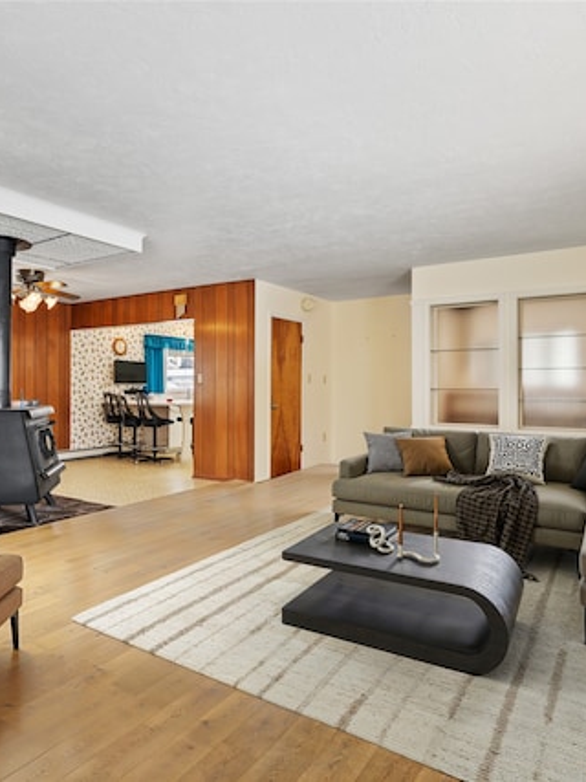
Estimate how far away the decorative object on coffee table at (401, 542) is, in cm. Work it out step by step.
Opposite edges: (435, 496), (438, 564)
Real size ≈ 32.3 cm
Size in pixels = sqrt((438 - 435)^2 + (564 - 496)^2) = 68 px
Focal length ≈ 550 px
Distance from the camera = focal length * real size / size in pixels = 550 * 32.3 / 68 = 261.2 cm
